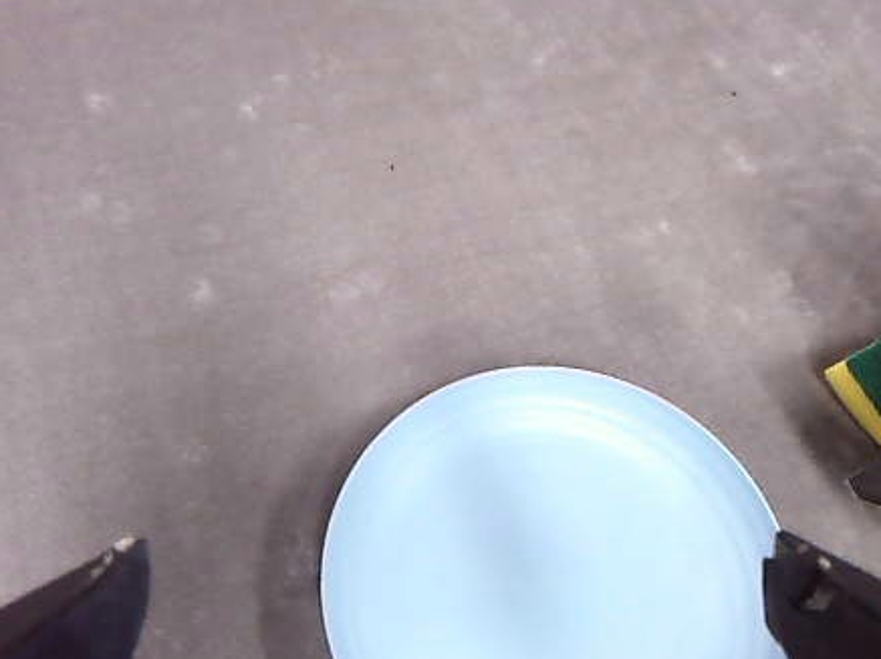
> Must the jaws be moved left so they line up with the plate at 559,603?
no
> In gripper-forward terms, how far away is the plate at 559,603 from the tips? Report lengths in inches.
9.0 inches
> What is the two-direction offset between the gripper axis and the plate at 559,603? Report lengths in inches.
right by 1.7 inches, then down by 6.3 inches
